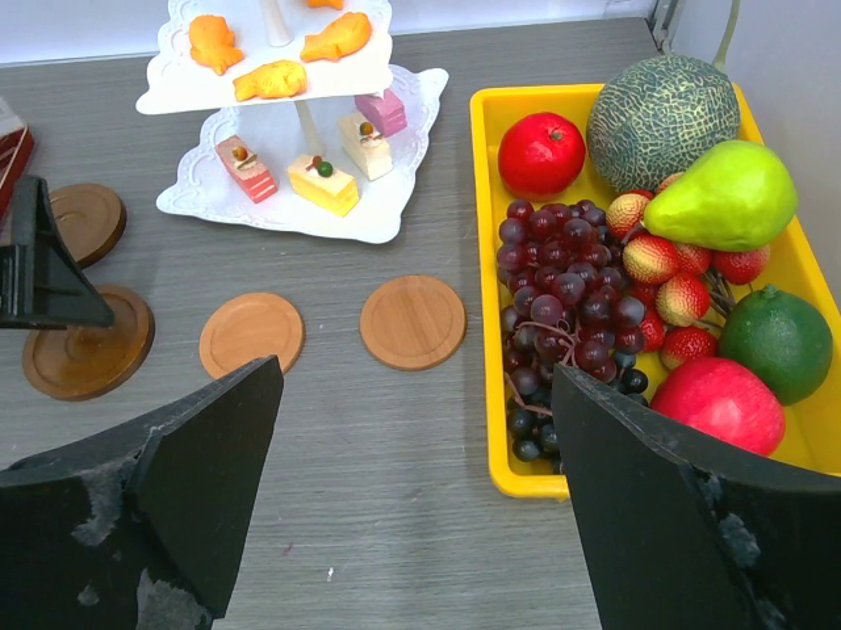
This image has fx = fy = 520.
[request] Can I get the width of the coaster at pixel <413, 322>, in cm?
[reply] Looks like 8.8 centimetres.
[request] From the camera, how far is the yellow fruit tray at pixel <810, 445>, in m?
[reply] Roughly 0.363 metres.
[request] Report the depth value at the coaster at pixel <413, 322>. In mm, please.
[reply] I'd estimate 433 millimetres.
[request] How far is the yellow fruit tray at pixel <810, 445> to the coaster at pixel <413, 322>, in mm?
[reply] They're about 306 millimetres apart.
